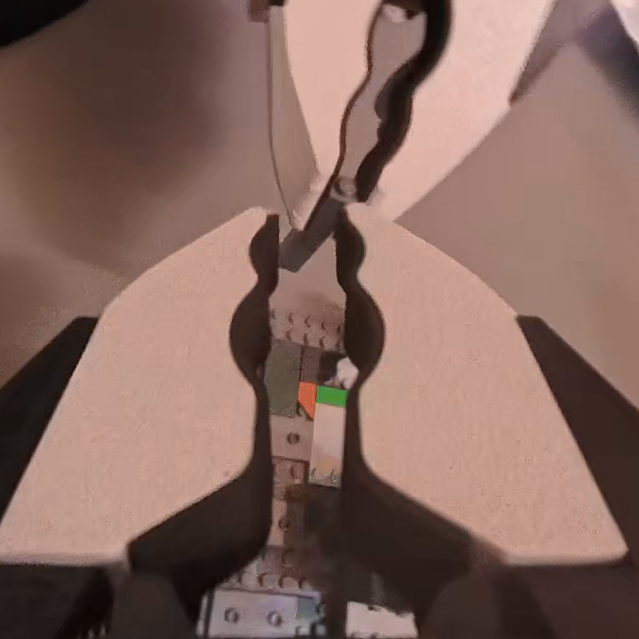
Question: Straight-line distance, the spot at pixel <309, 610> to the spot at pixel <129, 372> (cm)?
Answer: 19.3 centimetres.

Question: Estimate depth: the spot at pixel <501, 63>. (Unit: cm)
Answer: 15.0 centimetres.

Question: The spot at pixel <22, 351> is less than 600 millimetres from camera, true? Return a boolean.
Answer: True

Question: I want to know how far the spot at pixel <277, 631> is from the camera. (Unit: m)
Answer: 0.245 metres.

